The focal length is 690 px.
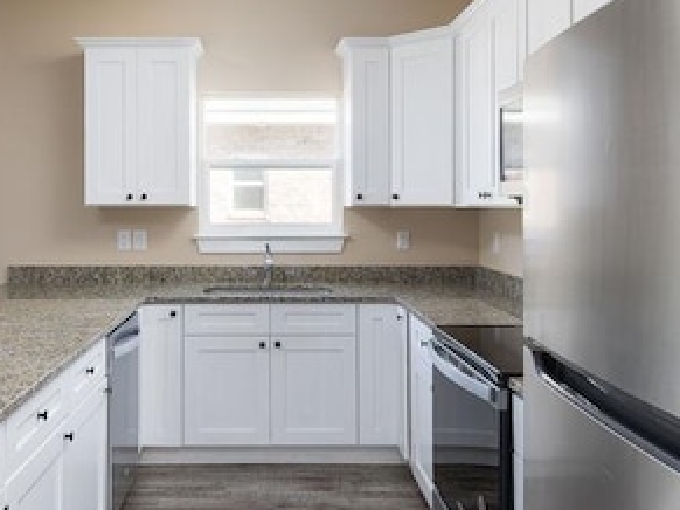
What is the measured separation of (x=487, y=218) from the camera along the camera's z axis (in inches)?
158

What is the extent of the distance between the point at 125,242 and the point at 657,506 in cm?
352

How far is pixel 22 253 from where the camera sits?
13.0ft

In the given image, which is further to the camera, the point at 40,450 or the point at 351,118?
the point at 351,118

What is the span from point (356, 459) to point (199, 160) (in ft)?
6.28

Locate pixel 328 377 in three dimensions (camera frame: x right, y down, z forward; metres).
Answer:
(-0.07, 0.63, 3.60)

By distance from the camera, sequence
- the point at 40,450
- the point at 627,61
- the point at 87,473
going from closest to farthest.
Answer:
the point at 627,61
the point at 40,450
the point at 87,473

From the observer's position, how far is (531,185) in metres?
1.41

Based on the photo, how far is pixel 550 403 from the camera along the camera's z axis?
1.32m

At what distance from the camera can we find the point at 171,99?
3667 millimetres

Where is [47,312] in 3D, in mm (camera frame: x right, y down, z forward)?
(-1274, 245, 2903)

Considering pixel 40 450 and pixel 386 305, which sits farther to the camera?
pixel 386 305

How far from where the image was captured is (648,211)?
97cm

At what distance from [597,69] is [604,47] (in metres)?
0.04

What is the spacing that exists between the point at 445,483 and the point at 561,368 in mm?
1232

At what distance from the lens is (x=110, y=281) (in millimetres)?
3976

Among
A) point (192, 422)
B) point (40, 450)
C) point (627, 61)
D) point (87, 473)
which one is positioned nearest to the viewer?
point (627, 61)

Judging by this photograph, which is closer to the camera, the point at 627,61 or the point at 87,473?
the point at 627,61

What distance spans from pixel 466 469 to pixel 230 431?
1.71 metres

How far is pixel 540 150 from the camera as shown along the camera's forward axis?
135cm

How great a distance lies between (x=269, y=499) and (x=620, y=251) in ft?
8.42

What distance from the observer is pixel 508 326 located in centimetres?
266

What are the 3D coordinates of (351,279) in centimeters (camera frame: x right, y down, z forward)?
(6, 14, 411)
